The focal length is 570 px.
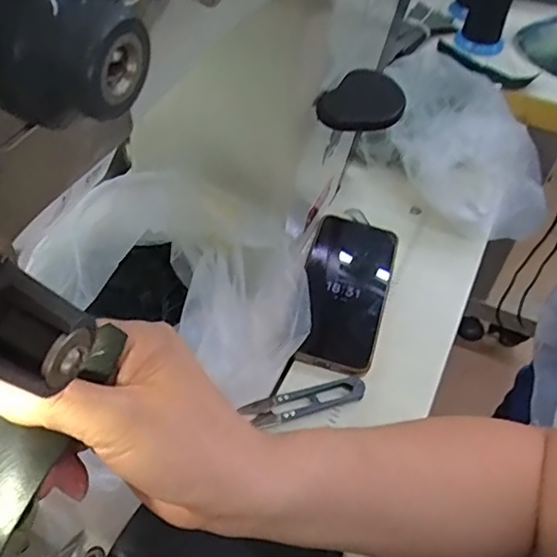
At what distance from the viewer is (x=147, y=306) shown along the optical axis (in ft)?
1.46

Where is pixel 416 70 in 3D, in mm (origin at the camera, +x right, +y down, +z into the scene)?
(149, -225, 612)

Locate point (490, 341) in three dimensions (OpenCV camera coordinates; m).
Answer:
(0.517, 0.155, 1.384)

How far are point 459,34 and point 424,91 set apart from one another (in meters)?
0.17

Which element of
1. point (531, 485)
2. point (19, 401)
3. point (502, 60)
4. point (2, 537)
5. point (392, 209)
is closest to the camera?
point (2, 537)

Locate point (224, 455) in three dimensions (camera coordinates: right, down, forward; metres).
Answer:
(-0.022, 0.072, 0.232)

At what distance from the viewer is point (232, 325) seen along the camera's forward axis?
41.0 cm

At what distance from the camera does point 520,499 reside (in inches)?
12.84

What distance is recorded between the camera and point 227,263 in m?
0.42

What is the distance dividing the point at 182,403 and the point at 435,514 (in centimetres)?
16.7

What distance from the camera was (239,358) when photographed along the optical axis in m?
0.40

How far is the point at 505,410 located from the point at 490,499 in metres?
0.79

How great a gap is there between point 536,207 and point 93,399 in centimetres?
52.6

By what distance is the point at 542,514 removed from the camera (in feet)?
1.06

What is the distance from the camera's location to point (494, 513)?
0.32 metres

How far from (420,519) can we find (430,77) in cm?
47.0

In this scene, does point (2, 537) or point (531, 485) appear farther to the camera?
point (531, 485)

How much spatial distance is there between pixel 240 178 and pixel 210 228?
1.88 inches

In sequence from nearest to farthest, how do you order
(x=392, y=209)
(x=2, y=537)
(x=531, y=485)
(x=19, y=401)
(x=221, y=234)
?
(x=2, y=537)
(x=19, y=401)
(x=531, y=485)
(x=221, y=234)
(x=392, y=209)

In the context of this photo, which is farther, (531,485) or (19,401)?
(531,485)

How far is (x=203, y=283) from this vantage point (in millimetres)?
422

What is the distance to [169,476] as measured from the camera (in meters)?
0.22
